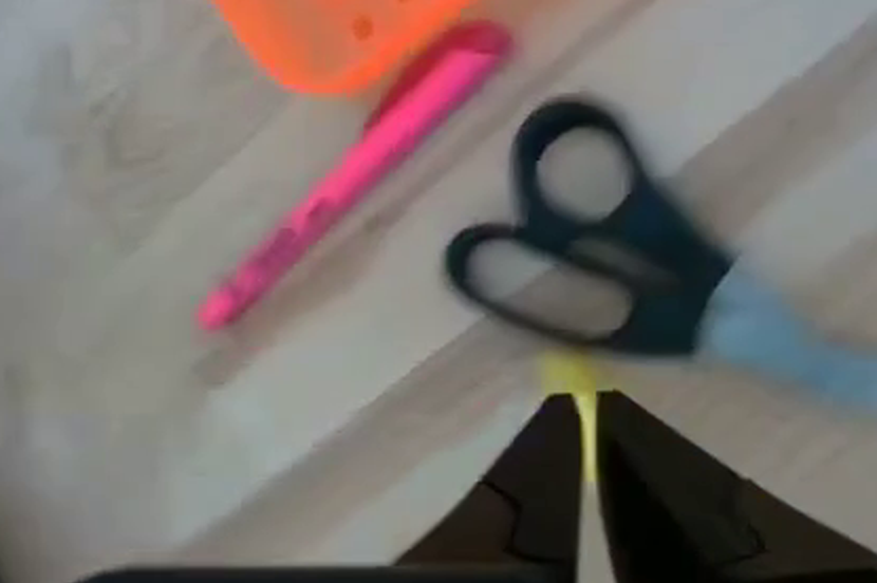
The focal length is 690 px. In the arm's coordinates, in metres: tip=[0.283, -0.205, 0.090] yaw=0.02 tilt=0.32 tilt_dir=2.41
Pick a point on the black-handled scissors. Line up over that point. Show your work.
Black-handled scissors: pixel (607, 277)
Spot straight below the gripper: (631, 314)
Gap right in the image ≈ -0.007 m
Gap up in the image ≈ 0.010 m
Image right, in the arm's axes = (cos(yaw), sin(yaw)) = (cos(0.02), sin(0.02)) = (1.000, 0.020)
Image up, in the arm's axes = (-sin(yaw), cos(yaw)) = (-0.020, 1.000)
Move = gap right × image right + gap up × image up = -0.007 × (1.000, 0.020) + 0.010 × (-0.020, 1.000) = (-0.007, 0.010) m
Goal = tip + move = (0.283, -0.205) + (-0.007, 0.010) = (0.276, -0.195) m
Length of the move = √((-0.007)² + 0.010²) = 0.012 m
Lined up to begin with (within 0.02 m)? 0.012 < 0.02, so yes
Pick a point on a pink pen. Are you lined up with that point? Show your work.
Pink pen: pixel (353, 174)
Spot straight below the gripper: (631, 314)
Gap right in the image ≈ -0.091 m
Gap up in the image ≈ 0.043 m
Image right, in the arm's axes = (cos(yaw), sin(yaw)) = (cos(0.02), sin(0.02)) = (1.000, 0.020)
Image up, in the arm's axes = (-sin(yaw), cos(yaw)) = (-0.020, 1.000)
Move = gap right × image right + gap up × image up = -0.091 × (1.000, 0.020) + 0.043 × (-0.020, 1.000) = (-0.092, 0.041) m
Goal = tip + move = (0.283, -0.205) + (-0.092, 0.041) = (0.191, -0.164) m
Length of the move = √((-0.092)² + 0.041²) = 0.101 m
Lined up (within 0.02 m)? 0.101 ≥ 0.02, so no
